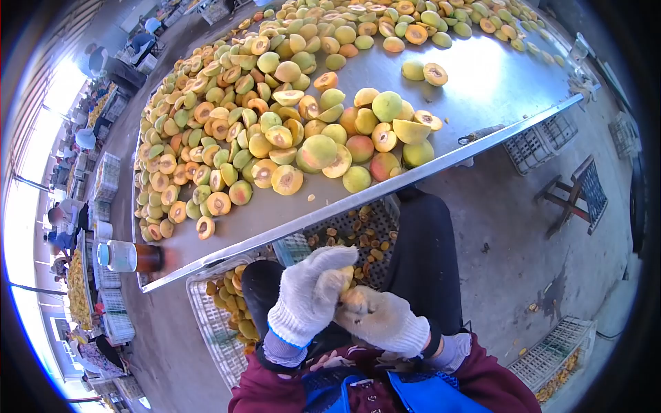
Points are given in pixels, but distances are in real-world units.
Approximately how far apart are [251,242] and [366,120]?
32.8 centimetres

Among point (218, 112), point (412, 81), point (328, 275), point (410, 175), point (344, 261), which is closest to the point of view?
point (328, 275)

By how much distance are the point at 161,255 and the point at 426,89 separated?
95.2 centimetres

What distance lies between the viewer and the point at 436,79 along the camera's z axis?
0.378 metres

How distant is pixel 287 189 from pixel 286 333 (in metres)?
0.284

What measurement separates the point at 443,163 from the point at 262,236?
0.361m

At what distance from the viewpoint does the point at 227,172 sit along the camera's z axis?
45.3 cm

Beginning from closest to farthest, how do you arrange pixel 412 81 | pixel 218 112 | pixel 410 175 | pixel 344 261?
pixel 344 261 → pixel 410 175 → pixel 412 81 → pixel 218 112

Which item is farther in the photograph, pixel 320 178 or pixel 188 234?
pixel 188 234

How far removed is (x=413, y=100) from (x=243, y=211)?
49.1 centimetres

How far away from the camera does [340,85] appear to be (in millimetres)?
485

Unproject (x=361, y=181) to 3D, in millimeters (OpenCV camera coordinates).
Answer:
(71, -44, 398)

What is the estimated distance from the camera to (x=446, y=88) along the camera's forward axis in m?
0.401

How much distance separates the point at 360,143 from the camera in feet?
1.317

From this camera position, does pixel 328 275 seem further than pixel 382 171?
No

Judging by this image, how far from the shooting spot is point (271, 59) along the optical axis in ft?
1.512

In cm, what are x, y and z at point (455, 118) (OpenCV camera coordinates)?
(29.8, -19.6, 38.1)

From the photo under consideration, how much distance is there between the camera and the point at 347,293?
246 millimetres

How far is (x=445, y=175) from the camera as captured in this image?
0.764 meters

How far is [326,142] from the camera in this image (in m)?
0.381

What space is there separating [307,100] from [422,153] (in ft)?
0.908

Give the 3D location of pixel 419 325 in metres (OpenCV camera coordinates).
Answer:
(0.125, 0.158, 0.224)

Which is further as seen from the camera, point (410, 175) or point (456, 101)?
point (456, 101)
